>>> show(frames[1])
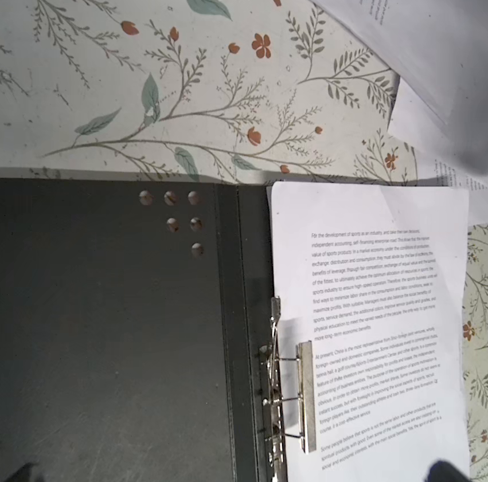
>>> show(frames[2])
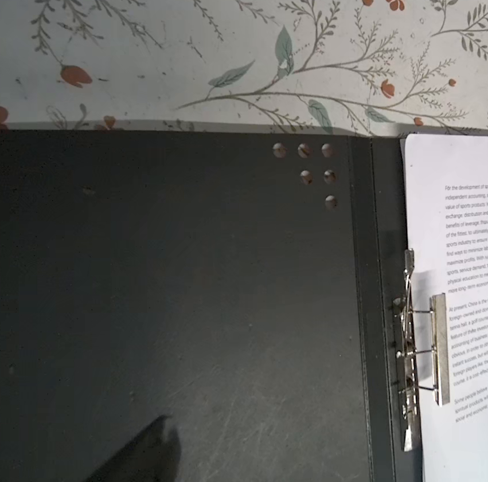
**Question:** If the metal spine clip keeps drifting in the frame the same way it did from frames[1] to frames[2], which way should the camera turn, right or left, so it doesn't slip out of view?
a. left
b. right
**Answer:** b

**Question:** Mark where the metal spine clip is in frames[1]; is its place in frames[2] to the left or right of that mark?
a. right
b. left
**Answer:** a

